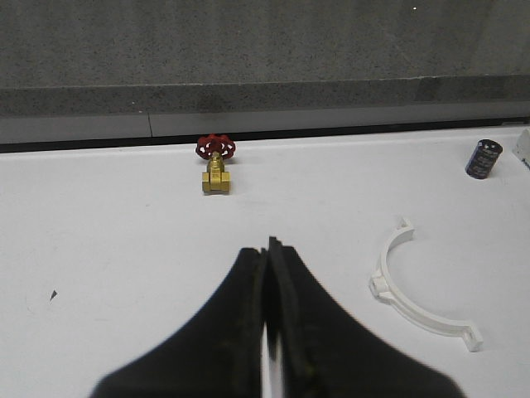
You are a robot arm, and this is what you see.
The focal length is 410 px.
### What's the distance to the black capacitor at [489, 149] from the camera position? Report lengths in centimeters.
51.6 centimeters.

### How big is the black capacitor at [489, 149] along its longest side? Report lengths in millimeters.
53 millimeters.

